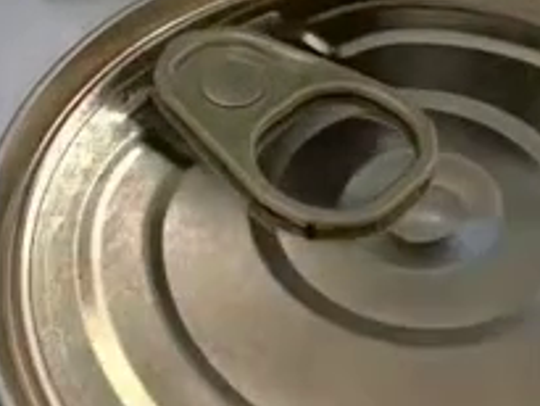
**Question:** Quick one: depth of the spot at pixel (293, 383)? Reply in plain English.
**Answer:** Seen from the camera, the spot at pixel (293, 383) lies at a depth of 81 mm.

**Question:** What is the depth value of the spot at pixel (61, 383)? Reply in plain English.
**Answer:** The range from the camera to the spot at pixel (61, 383) is 78 mm.

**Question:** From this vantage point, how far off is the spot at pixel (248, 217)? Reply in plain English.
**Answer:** The camera sees the spot at pixel (248, 217) at a depth of 92 mm.

